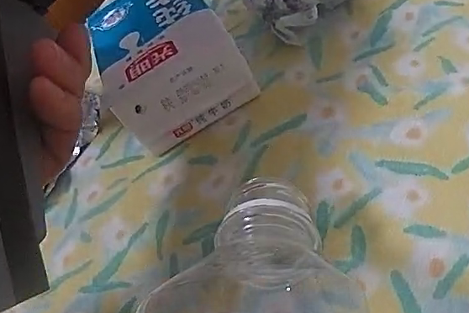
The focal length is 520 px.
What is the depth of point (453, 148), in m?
0.187
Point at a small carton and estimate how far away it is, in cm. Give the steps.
Location: (171, 67)
Endpoints: (102, 97), (223, 25)
Size in pixels = sqrt((223 - 102)^2 + (97 - 25)^2) = 141 px
Actual size: about 6.3 cm
Depth = focal length * actual size / size in pixels = 520 * 6.3 / 141 = 23.2 cm
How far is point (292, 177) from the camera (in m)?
0.212
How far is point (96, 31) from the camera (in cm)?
26.9
